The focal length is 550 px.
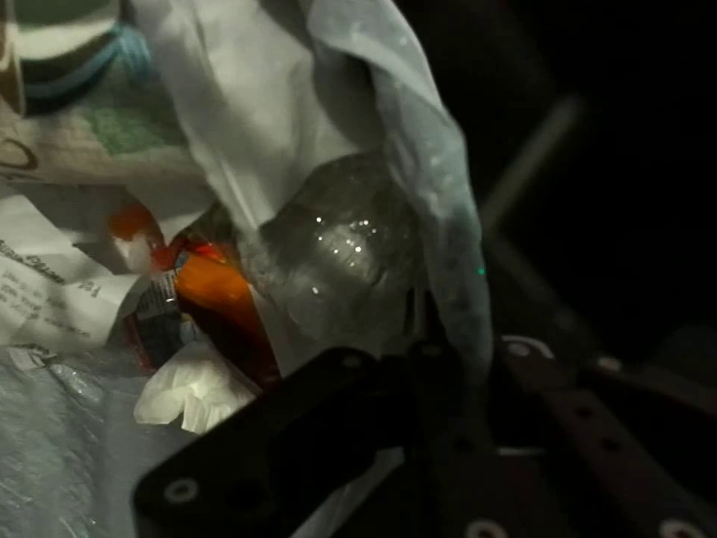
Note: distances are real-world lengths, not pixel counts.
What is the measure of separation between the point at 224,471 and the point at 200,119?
0.074 m

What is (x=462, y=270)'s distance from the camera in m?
0.125

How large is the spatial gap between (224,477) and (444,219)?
2.66 inches

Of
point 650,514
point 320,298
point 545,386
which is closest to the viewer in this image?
point 650,514

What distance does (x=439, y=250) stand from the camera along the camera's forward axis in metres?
0.124

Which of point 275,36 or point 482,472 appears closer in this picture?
point 482,472

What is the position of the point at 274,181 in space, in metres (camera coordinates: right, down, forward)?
(-0.020, -0.021, 0.132)

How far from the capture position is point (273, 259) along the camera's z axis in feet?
0.619

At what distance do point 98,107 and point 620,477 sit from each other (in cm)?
12.7

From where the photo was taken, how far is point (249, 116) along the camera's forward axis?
0.394 feet

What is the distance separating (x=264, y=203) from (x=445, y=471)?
7.8cm

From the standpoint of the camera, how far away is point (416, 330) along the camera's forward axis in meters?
0.150

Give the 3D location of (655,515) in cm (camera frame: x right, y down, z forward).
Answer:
(3.9, 3.2, 7.3)

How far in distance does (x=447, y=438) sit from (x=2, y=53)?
12.1 cm

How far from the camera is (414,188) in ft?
0.395

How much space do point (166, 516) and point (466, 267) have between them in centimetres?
7.8

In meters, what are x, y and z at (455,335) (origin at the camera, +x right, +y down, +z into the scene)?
(0.023, 0.016, 0.134)

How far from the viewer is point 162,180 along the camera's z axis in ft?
0.479

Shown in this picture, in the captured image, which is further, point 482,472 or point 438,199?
point 438,199

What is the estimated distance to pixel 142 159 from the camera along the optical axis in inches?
5.32

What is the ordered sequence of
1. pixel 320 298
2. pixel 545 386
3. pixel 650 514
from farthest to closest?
pixel 320 298 → pixel 545 386 → pixel 650 514

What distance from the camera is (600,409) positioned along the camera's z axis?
3.91 inches

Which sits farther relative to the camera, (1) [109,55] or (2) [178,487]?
(1) [109,55]
